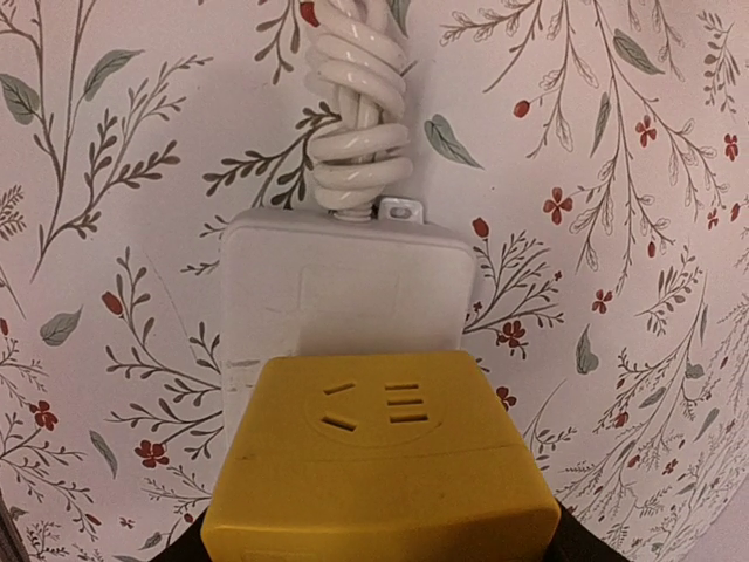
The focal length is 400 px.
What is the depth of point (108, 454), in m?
0.156
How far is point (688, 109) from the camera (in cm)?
14.6
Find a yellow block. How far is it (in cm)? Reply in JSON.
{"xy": [372, 457], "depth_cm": 6.6}
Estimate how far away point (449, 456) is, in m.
0.066
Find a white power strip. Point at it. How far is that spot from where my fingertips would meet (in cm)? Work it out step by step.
Where the fingertips would meet: at (381, 484), depth ~ 9.3 cm
White power strip: at (316, 283), depth ~ 12.0 cm
Forward = object depth - fingertip depth = 12.0 - 9.3 = 2.7 cm
Right of the fingertips ~ -1.9 cm
Down from the fingertips ~ -5.1 cm
Distance = sqrt(forward**2 + right**2 + down**2) = sqrt(2.7**2 + (-1.9)**2 + (-5.1)**2) = 6.1 cm
